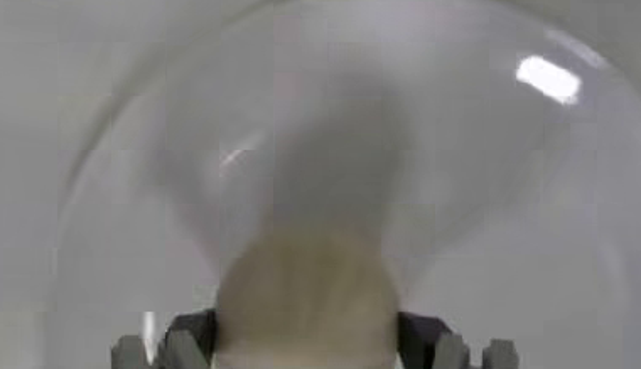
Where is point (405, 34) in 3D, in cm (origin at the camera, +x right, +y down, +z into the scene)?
(3.9, -6.9, 25.9)

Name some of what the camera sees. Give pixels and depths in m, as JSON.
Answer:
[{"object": "dough", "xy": [307, 302], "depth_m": 0.220}]

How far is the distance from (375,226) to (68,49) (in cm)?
17.0

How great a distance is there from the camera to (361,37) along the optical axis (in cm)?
25.8

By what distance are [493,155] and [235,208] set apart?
0.417ft

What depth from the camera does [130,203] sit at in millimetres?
250

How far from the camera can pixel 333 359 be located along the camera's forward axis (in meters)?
0.213

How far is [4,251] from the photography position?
9.91 inches

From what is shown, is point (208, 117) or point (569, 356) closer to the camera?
point (208, 117)

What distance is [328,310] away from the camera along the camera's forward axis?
8.60 inches

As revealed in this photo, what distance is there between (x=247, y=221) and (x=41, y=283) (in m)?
0.103

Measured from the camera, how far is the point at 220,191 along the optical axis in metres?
0.260

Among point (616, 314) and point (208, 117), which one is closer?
point (208, 117)

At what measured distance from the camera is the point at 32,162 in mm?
253

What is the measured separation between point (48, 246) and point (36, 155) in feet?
0.144

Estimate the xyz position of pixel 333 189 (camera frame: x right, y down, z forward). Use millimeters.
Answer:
(5, 3, 268)

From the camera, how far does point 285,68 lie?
25.6 centimetres
